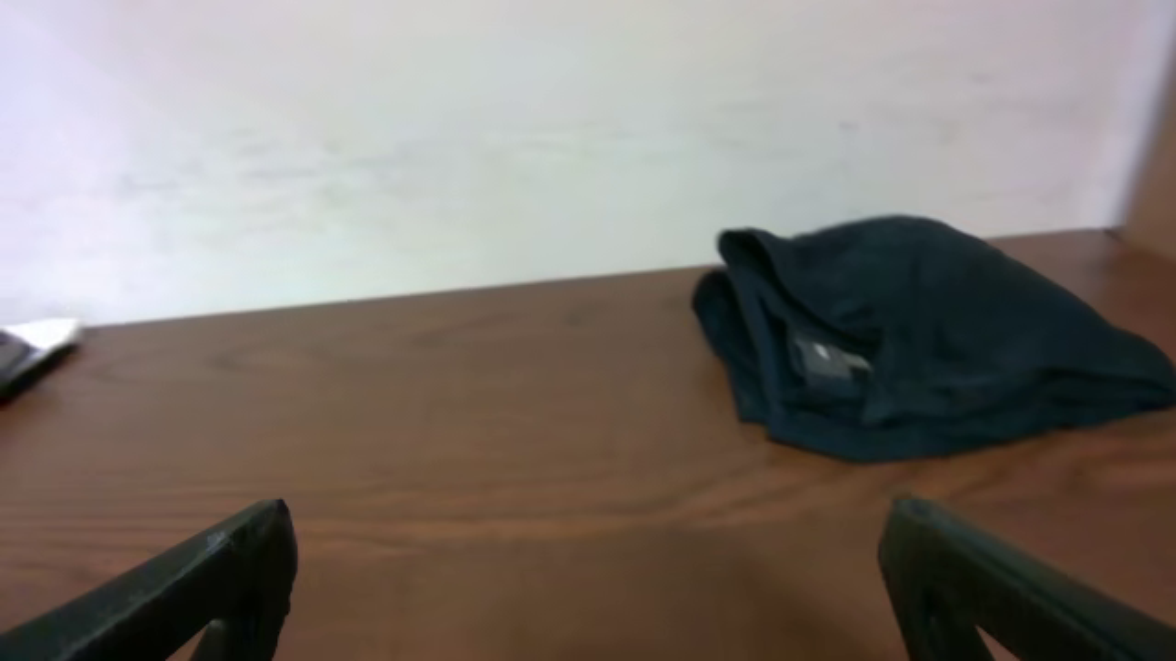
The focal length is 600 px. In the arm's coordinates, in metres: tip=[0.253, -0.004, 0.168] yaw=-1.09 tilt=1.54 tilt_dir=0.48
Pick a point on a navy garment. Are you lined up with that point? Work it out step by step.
Navy garment: pixel (908, 349)
Spot straight below the gripper: below the image
Offset right in the image ≈ 0.201 m
Offset up in the image ≈ 0.280 m
Image right, in the arm's axes = (cos(yaw), sin(yaw)) = (cos(-1.09), sin(-1.09)) = (0.462, -0.887)
Image up, in the arm's axes = (-sin(yaw), cos(yaw)) = (0.887, 0.462)
Move = offset right × image right + offset up × image up = 0.201 × (0.462, -0.887) + 0.280 × (0.887, 0.462) = (0.341, -0.049) m
New position = tip + move = (0.253, -0.004) + (0.341, -0.049) = (0.594, -0.053) m
Distance to move = √(0.341² + (-0.049)²) = 0.345 m
Lined up (within 0.02 m)? 0.345 ≥ 0.02, so no
